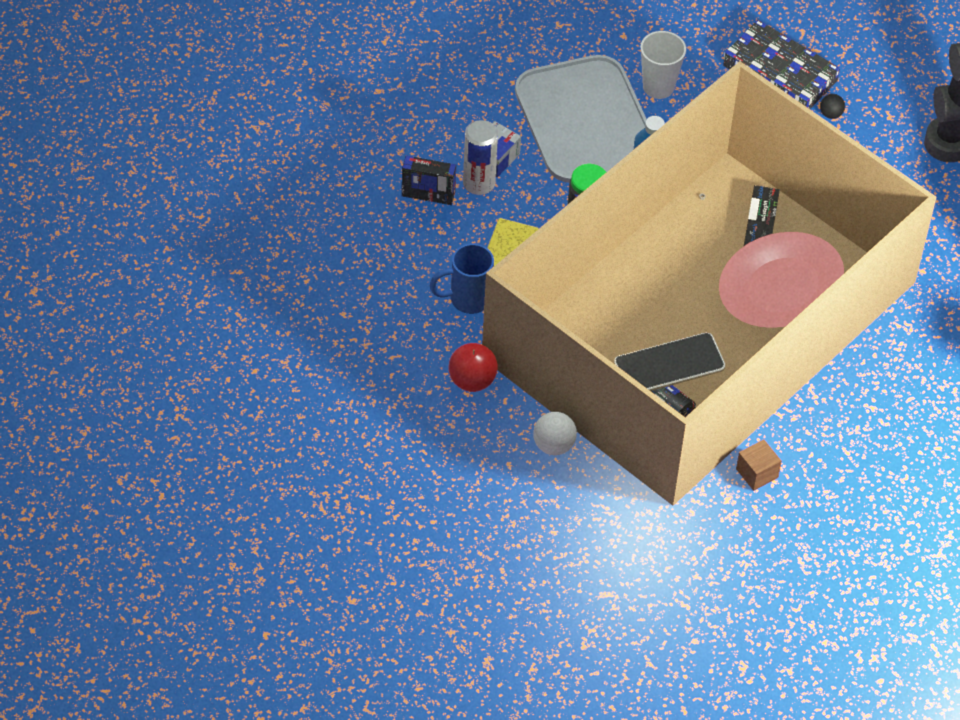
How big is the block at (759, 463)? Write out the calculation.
True span ≈ 6.5 cm
Opposite edges: (740, 474), (777, 455)
Span in the image = √((777 - 740)² + (474 - 455)²) = 42 px
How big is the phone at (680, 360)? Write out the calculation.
True span ≈ 14.6 cm
Opposite edges: (628, 374), (718, 350)
Span in the image = √((718 - 628)² + (374 - 350)²) = 93 px
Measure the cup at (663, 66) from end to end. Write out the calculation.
True span ≈ 11.0 cm
Opposite edges: (663, 31), (663, 97)
Span in the image = 97 - 31 = 66 px
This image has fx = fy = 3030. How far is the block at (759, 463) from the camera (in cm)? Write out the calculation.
Distance = focal length · true span / span in the image = 3030 · 6.5 / 42 = 468.9 cm
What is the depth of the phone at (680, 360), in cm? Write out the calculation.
Distance = focal length · true span / span in the image = 3030 · 14.6 / 93 = 475.7 cm
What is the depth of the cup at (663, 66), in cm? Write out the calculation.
Distance = focal length · true span / span in the image = 3030 · 11.0 / 66 = 505.0 cm
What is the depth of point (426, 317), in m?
4.822
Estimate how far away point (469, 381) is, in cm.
469.3
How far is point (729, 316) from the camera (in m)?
4.840
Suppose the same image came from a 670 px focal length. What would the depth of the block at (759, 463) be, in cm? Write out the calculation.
Distance = focal length · true span / span in the image = 670 · 6.5 / 42 = 103.7 cm
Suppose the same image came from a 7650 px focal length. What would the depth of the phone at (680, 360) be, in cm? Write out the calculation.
Distance = focal length · true span / span in the image = 7650 · 14.6 / 93 = 1201.0 cm
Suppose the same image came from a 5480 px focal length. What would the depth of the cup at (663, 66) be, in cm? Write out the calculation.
Distance = focal length · true span / span in the image = 5480 · 11.0 / 66 = 913.3 cm
